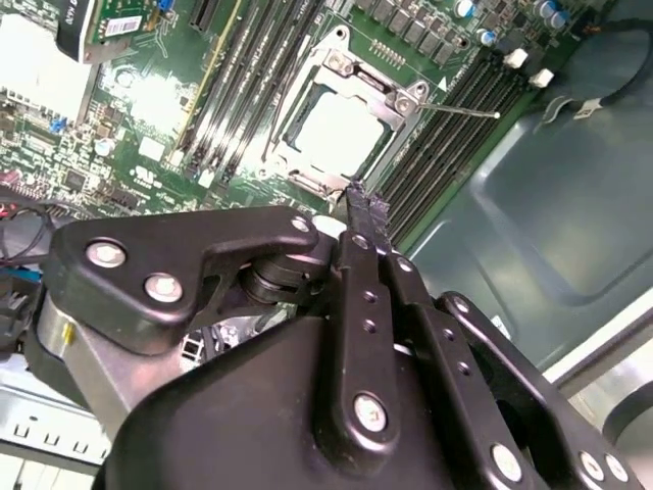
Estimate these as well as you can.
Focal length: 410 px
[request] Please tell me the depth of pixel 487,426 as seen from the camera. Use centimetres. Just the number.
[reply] 6.9
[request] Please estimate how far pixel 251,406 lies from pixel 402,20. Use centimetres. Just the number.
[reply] 21.3
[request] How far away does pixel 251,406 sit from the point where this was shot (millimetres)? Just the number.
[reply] 63
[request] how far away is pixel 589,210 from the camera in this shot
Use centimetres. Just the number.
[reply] 17.8
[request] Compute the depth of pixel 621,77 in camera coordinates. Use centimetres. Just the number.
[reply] 19.1
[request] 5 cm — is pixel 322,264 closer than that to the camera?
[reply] no
